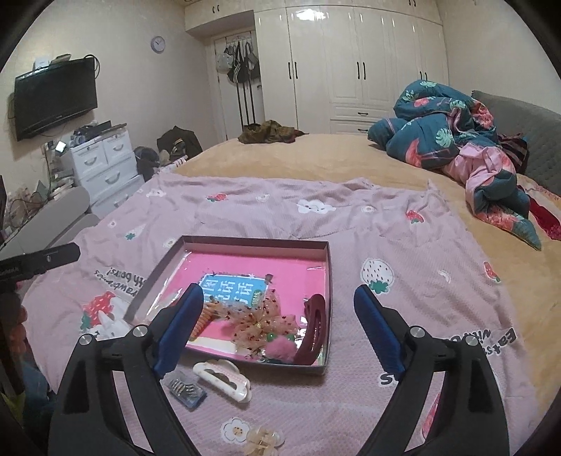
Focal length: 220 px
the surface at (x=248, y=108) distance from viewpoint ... 290.1 cm.
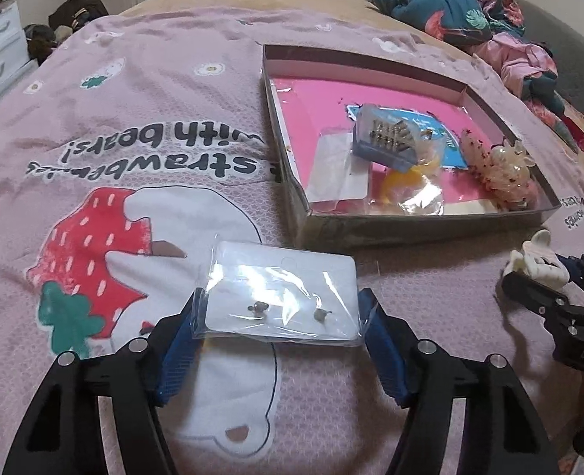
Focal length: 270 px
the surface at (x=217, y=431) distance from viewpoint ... 8.6 cm.
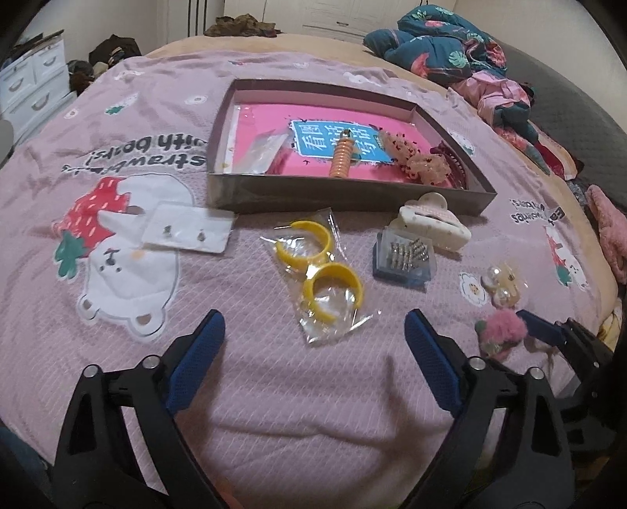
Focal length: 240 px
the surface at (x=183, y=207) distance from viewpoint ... 16.0 cm.
